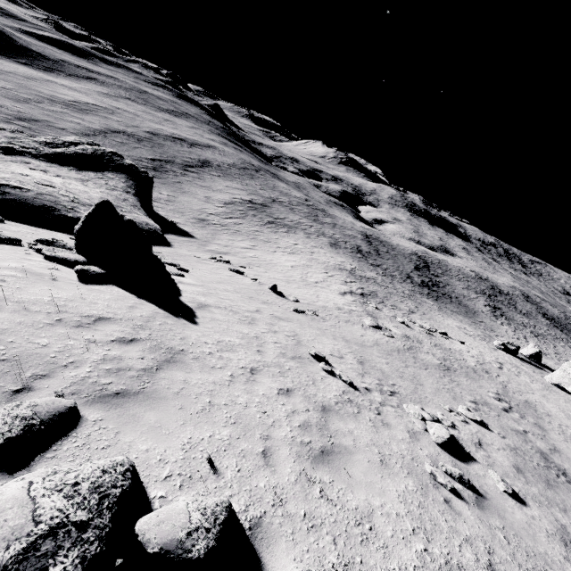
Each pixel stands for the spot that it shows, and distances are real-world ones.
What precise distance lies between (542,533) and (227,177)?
6976cm

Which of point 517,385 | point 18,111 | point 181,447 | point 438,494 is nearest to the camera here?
point 181,447

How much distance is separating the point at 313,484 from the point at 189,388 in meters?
3.02

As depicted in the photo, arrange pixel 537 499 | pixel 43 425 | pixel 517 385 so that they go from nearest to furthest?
1. pixel 43 425
2. pixel 537 499
3. pixel 517 385

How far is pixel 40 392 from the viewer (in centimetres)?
455

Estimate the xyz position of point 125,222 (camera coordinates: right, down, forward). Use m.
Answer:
(-6.12, -2.40, 10.91)

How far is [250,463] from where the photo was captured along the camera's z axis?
16.0 ft

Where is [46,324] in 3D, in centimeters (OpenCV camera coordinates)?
(-513, 83, 614)

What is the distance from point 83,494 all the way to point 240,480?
86.2 inches

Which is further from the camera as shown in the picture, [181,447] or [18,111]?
[18,111]

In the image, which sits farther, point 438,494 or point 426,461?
point 426,461

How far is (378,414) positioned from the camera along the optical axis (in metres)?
8.59

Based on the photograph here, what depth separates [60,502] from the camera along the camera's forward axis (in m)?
2.90

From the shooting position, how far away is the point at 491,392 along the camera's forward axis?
1623 centimetres

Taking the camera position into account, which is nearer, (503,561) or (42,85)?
(503,561)

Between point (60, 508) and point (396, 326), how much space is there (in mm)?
23571

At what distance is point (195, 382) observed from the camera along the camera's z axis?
249 inches

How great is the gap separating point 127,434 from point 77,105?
296ft

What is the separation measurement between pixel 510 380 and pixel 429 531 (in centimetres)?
2067

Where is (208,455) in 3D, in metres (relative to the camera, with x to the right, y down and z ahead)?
(-1.23, 2.71, 4.55)

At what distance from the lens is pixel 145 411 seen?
16.3 ft

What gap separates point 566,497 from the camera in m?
8.94

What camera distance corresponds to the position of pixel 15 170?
72.0 ft
